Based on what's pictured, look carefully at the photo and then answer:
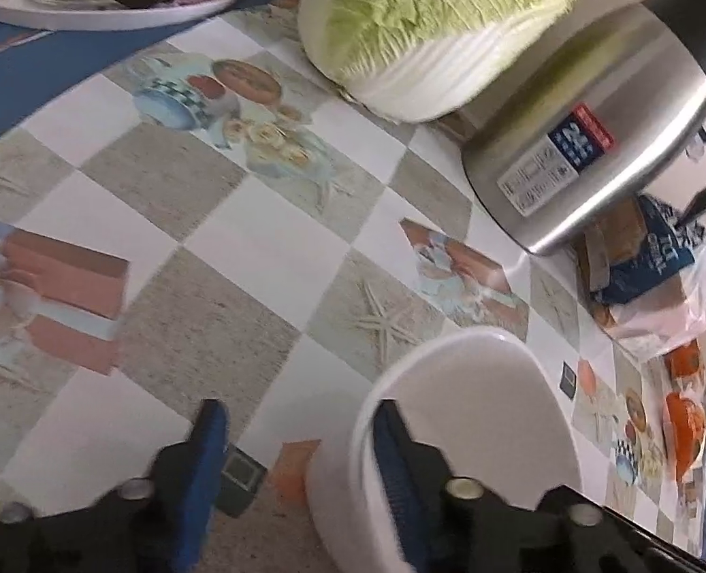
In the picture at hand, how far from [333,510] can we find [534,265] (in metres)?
0.26

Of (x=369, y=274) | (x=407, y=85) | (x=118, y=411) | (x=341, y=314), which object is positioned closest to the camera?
(x=118, y=411)

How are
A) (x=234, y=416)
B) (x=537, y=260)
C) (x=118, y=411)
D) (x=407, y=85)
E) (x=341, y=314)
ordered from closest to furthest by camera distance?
(x=118, y=411)
(x=234, y=416)
(x=341, y=314)
(x=407, y=85)
(x=537, y=260)

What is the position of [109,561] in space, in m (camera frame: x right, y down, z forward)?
(-0.039, 0.046, 0.049)

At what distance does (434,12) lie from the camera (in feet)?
0.67

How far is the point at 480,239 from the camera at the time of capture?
29.1 cm

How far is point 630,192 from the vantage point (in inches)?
10.84

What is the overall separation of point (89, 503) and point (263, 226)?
145 millimetres

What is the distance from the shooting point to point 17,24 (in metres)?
0.18

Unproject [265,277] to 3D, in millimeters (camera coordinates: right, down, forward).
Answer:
(-40, -4, 186)

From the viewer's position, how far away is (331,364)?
0.18 meters

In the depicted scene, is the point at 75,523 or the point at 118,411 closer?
the point at 75,523

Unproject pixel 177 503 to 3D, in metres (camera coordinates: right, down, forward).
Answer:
(-0.033, 0.042, 0.068)

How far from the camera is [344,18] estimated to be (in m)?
0.22

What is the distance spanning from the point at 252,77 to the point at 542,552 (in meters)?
0.29

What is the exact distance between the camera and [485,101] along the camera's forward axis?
37.8cm

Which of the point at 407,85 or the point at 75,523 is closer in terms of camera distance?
the point at 75,523

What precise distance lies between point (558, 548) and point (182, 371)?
0.453 ft

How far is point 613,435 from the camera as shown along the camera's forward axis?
0.28 metres

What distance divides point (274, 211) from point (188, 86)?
103 millimetres

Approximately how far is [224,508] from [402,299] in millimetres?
138

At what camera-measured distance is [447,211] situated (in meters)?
0.29

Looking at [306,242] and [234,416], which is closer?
[234,416]
